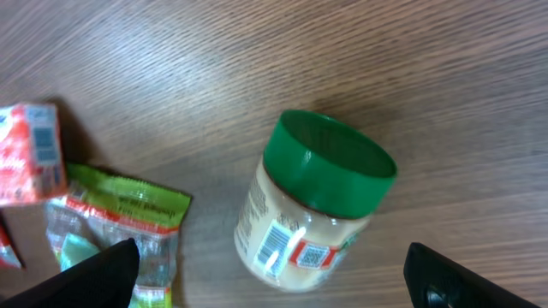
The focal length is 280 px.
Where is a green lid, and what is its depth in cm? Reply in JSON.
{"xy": [328, 166], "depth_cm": 11.5}
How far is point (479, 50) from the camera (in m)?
0.142
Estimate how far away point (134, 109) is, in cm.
20.5
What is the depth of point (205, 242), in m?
0.242
